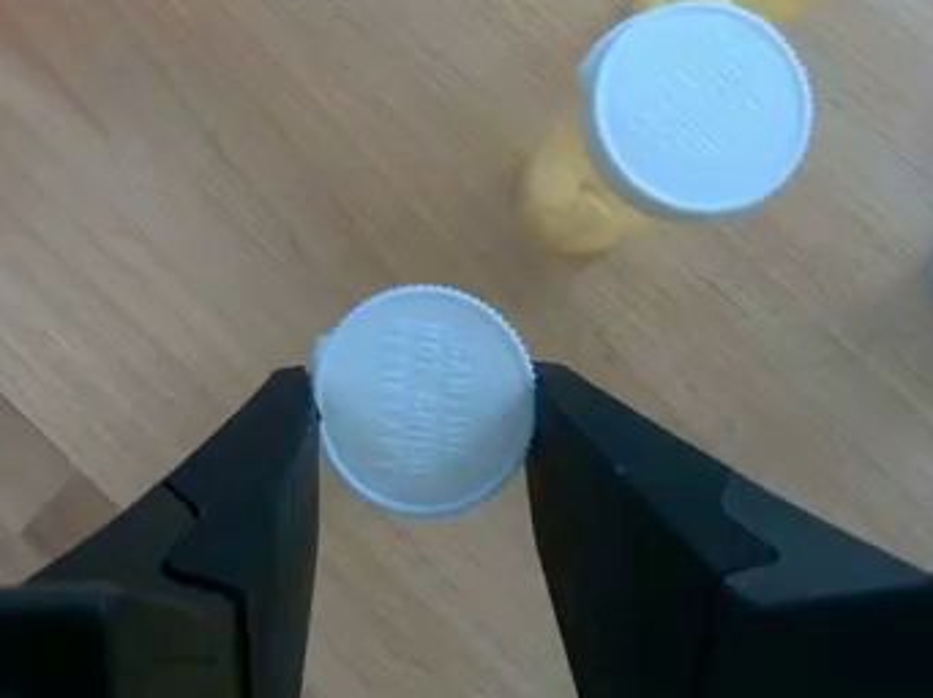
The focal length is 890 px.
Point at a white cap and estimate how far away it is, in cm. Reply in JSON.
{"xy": [421, 358], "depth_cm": 9.9}
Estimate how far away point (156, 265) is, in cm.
16.6
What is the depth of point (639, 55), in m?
0.105
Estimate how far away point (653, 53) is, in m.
0.105
